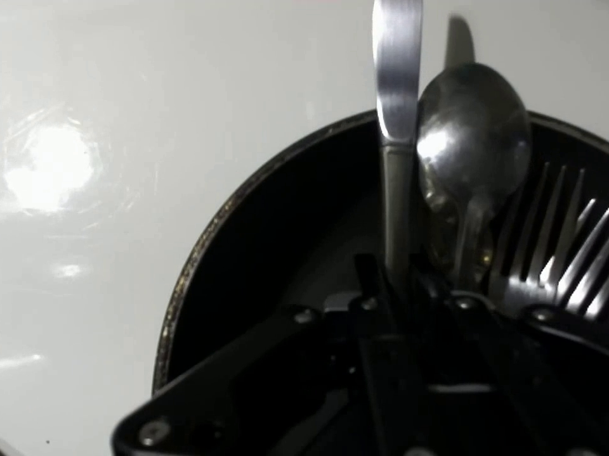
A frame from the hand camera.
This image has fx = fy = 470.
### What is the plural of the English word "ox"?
Oxen

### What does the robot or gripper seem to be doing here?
Handling utensils in a dark container

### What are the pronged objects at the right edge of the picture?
Forks

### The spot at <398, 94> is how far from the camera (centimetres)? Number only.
15.8

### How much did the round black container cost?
Can't tell from the photo

